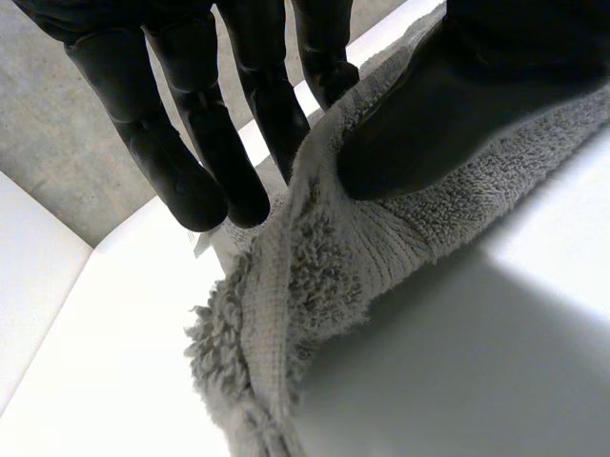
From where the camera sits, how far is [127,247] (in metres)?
0.538

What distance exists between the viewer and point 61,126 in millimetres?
618

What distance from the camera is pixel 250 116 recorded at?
694 mm

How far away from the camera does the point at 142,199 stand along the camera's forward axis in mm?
696

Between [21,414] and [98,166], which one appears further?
[98,166]

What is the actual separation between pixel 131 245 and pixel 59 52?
33.3cm

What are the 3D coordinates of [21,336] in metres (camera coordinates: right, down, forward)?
(-0.329, 0.122, 0.429)

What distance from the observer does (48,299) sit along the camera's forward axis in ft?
1.651

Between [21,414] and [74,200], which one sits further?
[74,200]

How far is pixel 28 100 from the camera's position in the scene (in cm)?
59.3

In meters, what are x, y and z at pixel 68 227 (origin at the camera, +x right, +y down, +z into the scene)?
(-0.433, -0.008, 0.676)

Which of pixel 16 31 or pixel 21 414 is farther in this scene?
pixel 16 31

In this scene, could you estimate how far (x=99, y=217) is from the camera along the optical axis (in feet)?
2.253

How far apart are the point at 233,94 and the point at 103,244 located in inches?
13.79

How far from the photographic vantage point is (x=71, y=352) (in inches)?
14.33

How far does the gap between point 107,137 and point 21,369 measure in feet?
1.307

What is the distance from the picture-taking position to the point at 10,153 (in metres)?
0.613

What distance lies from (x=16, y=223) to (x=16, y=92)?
0.210m

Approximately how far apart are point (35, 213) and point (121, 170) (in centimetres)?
15.1

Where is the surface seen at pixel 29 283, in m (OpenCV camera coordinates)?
(-0.370, 0.069, 0.496)

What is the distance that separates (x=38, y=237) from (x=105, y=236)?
0.422 feet
